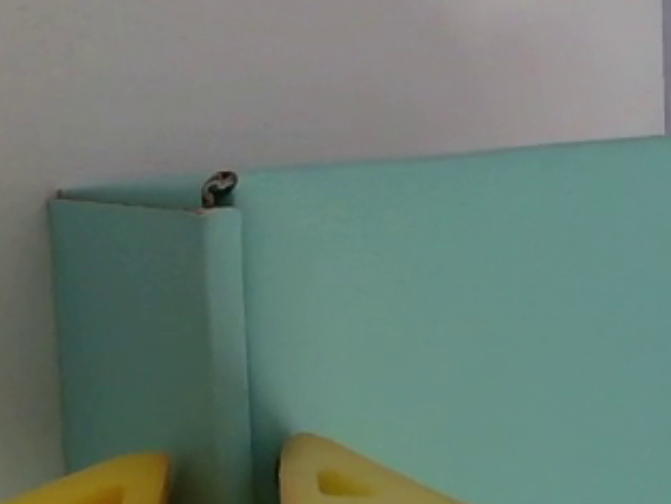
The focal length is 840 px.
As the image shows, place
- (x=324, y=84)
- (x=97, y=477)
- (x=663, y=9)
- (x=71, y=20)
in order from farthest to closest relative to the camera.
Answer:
(x=663, y=9)
(x=324, y=84)
(x=71, y=20)
(x=97, y=477)

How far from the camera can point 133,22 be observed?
4.90 inches

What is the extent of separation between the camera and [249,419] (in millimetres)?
89

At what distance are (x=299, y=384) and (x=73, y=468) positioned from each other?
0.039 metres

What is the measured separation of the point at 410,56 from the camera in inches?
8.66

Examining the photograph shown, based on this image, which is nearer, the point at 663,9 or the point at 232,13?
the point at 232,13

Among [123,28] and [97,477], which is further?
[123,28]

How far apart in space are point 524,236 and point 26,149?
70 millimetres

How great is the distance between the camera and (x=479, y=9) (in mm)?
265

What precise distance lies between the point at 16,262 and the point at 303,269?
0.128ft

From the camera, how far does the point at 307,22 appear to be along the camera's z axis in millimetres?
172

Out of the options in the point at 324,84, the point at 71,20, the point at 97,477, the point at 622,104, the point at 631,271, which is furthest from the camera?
the point at 622,104

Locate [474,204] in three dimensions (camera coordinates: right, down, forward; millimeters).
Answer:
(18, -7, 118)

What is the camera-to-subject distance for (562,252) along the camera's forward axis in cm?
13.0

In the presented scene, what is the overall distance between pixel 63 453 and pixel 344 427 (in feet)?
0.138

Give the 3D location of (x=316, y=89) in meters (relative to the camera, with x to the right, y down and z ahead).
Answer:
(-0.004, -0.034, 0.176)

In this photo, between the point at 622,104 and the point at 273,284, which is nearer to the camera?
the point at 273,284

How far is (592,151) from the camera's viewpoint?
0.137m

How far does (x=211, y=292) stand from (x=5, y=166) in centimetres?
3.8

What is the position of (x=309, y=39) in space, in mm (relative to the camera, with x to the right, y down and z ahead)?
(-5, -44, 173)

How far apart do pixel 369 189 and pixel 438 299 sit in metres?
0.018

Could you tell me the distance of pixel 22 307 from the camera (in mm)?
108

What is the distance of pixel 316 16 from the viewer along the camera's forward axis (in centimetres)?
17.5
